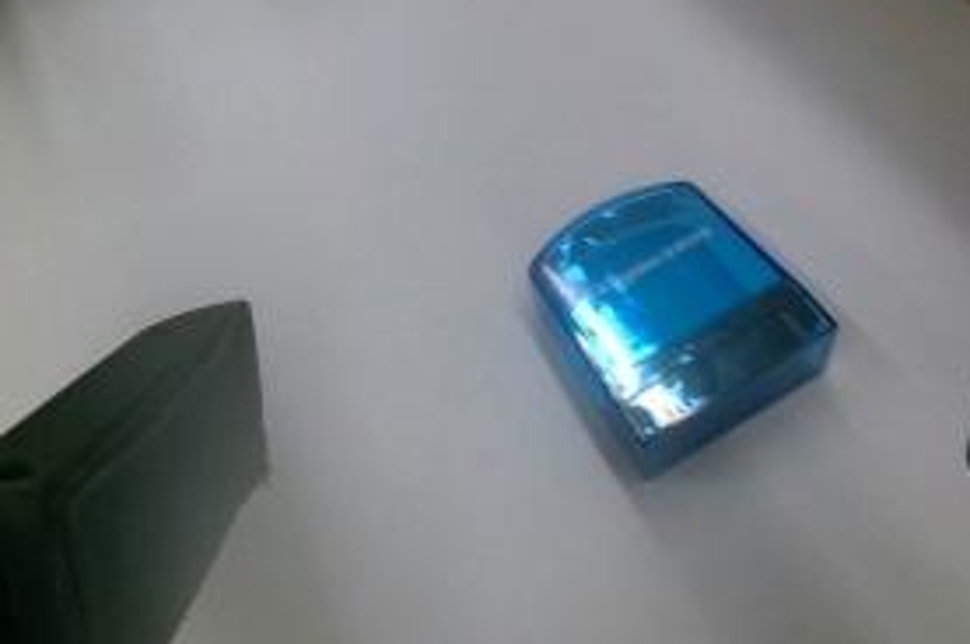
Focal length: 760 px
need width of the case
Measure in centimetres. Digits only.
5

The case — depth, in centimetres? Digits only.
16

